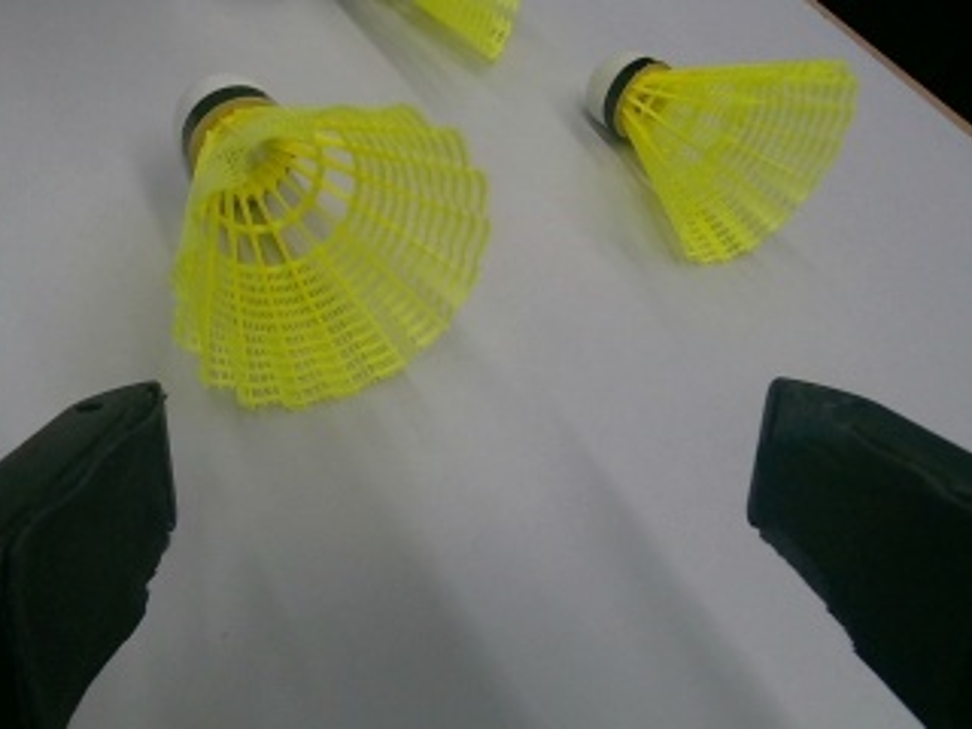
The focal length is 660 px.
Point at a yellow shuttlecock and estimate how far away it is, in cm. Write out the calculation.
Position in the image: (730, 129)
Edges: (716, 260), (722, 68)
Size in the image = √((722 - 716)² + (260 - 68)²) = 192 px
True size ≈ 5.9 cm
Distance = focal length × true size / size in the image = 660 × 5.9 / 192 = 20.3 cm
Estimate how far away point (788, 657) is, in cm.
14.4
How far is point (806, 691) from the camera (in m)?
0.14
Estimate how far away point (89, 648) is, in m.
0.07
